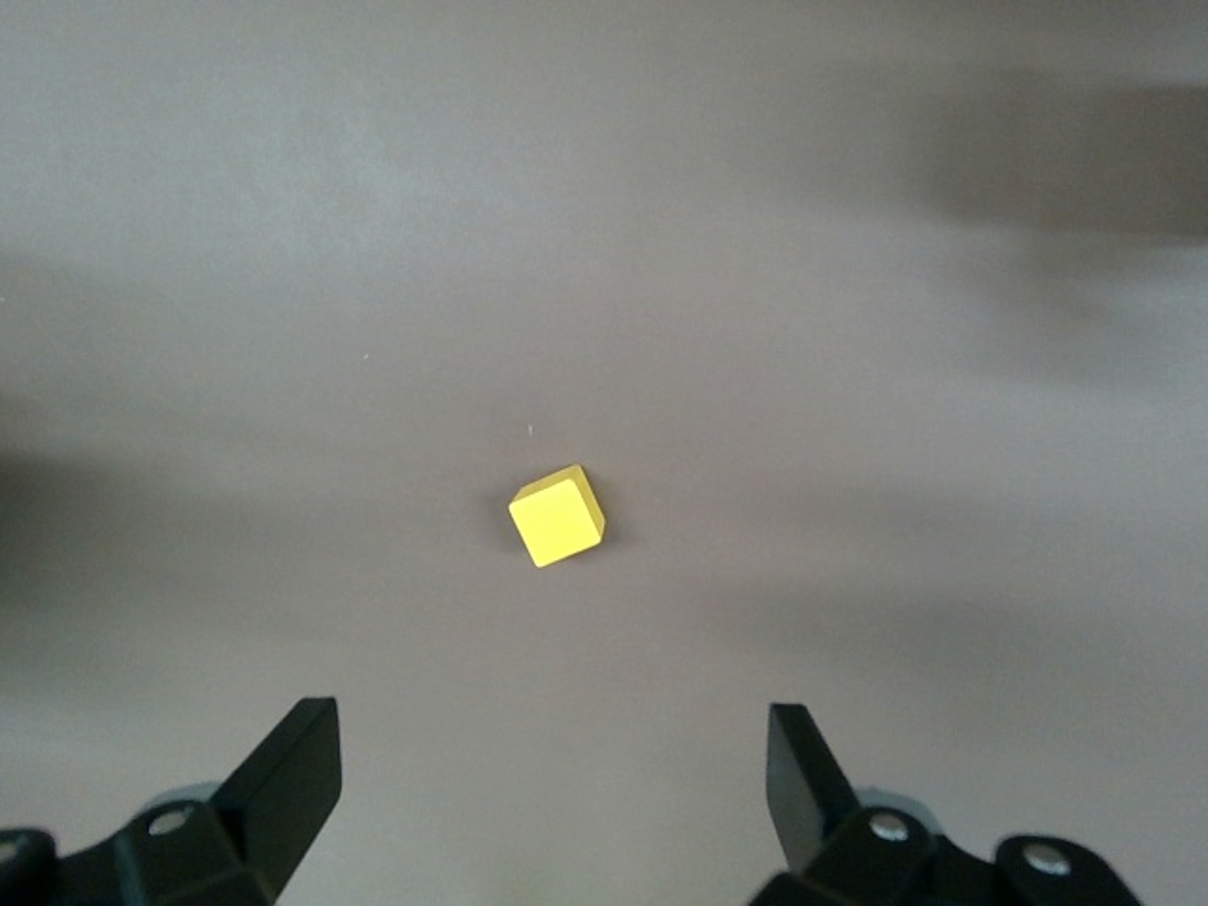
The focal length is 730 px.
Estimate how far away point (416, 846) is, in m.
0.614
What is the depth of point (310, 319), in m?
0.532
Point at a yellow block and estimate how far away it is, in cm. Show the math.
Pixel: (555, 510)
Edge pixels: (541, 480), (575, 554)
Size in pixels = sqrt((575 - 541)^2 + (554 - 480)^2) = 81 px
True size ≈ 5.6 cm
Distance = focal length * true size / size in pixels = 730 * 5.6 / 81 = 50.5 cm
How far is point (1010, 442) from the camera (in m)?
0.517
